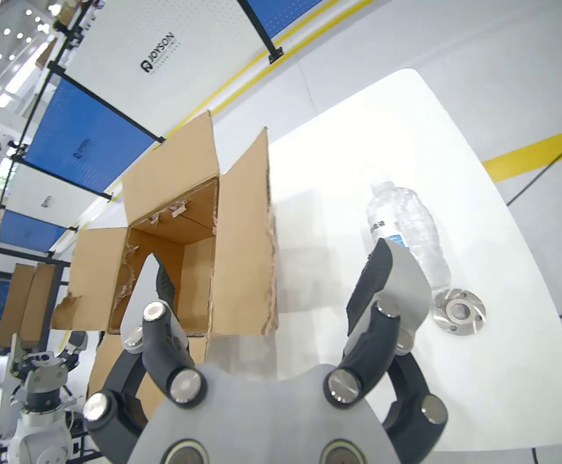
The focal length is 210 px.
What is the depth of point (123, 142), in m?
2.17
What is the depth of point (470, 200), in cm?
27.6
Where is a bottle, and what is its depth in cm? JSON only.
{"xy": [397, 215], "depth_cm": 28.0}
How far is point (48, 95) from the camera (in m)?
1.62
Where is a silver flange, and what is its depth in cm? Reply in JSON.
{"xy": [457, 309], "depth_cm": 24.5}
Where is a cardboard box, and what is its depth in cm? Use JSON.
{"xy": [207, 224], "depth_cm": 51.3}
